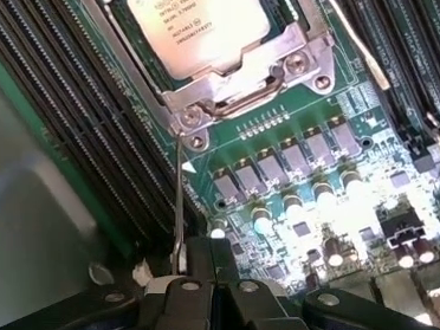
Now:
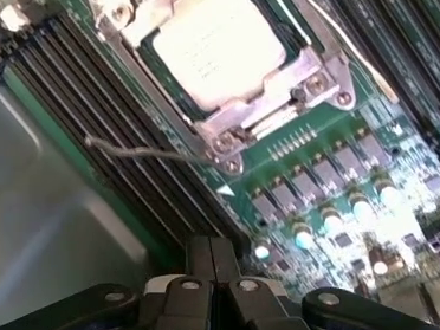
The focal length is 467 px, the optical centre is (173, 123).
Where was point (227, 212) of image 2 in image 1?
[186, 189]
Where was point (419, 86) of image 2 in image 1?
[400, 78]
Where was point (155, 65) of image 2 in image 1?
[127, 24]
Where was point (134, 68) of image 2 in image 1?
[103, 24]
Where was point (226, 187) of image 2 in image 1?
[188, 163]
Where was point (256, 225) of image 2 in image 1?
[214, 205]
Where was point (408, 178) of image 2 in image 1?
[375, 171]
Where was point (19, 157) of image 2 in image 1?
out of view
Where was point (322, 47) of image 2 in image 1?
[307, 25]
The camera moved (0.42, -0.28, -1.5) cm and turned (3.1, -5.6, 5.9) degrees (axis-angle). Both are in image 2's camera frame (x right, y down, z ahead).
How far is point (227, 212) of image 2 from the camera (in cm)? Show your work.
In image 1: (186, 189)
Lens distortion: small
With the camera's turn undone = (186, 189) rotated by (-3.1, 5.6, -5.9) degrees = (240, 212)
Shift in x = 240 - 227 = 13 px
Pixels from centre = 240 - 173 = 67 px
Depth = (focal length * move right - pixels from centre * move ahead) / shift = (467 * 0.42 - 67 * (-1.5)) / 13 = (196.14 - (-100.5)) / 13 = 296.64 / 13 = 22.8 cm
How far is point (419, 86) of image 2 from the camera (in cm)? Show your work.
In image 1: (400, 78)
Lens distortion: small
With the camera's turn undone = (400, 78) rotated by (-3.1, 5.6, -5.9) degrees = (453, 75)
Shift in x = 453 - 419 = 34 px
Pixels from centre = 453 - 173 = 280 px
Depth = (focal length * move right - pixels from centre * move ahead) / shift = (467 * 0.42 - 280 * (-1.5)) / 34 = (196.14 - (-420)) / 34 = 616.14 / 34 = 18.1 cm
